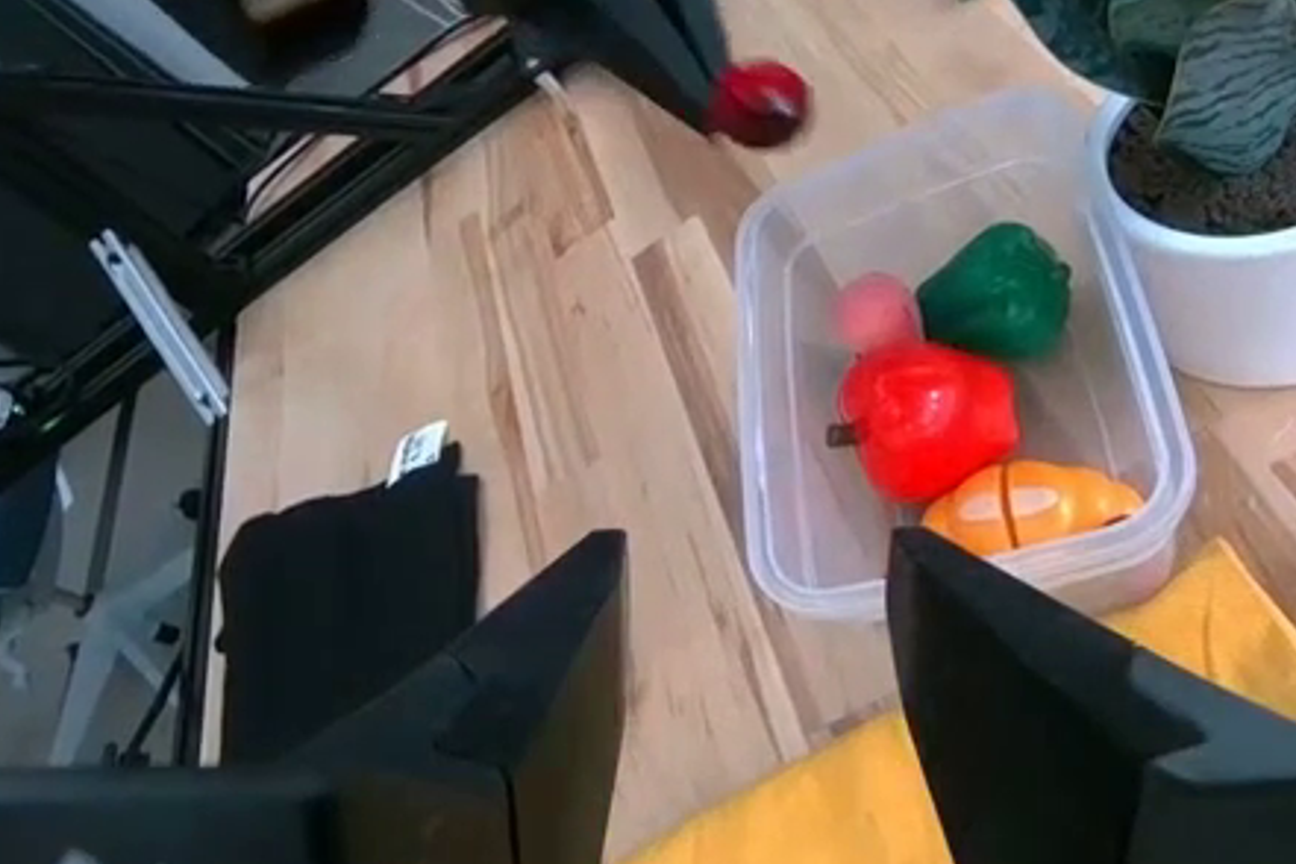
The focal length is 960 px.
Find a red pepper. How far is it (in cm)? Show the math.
Pixel: (927, 398)
Opposite edges: (868, 471), (980, 359)
Apparent size = sqrt((980 - 868)^2 + (471 - 359)^2) = 158 px
True size: about 5.3 cm
Distance from the camera = focal length * true size / apparent size = 960 * 5.3 / 158 = 32.2 cm
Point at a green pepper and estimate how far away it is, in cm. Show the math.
Pixel: (997, 295)
Opposite edges: (918, 289), (1068, 289)
Apparent size = 1068 - 918 = 150 px
True size: about 5.2 cm
Distance from the camera = focal length * true size / apparent size = 960 * 5.2 / 150 = 33.3 cm
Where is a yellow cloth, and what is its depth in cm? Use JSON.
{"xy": [815, 856], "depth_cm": 29.8}
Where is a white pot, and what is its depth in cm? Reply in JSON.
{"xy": [1291, 301], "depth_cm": 27.5}
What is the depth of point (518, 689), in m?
0.068
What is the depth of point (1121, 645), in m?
0.076
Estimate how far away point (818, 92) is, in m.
0.512
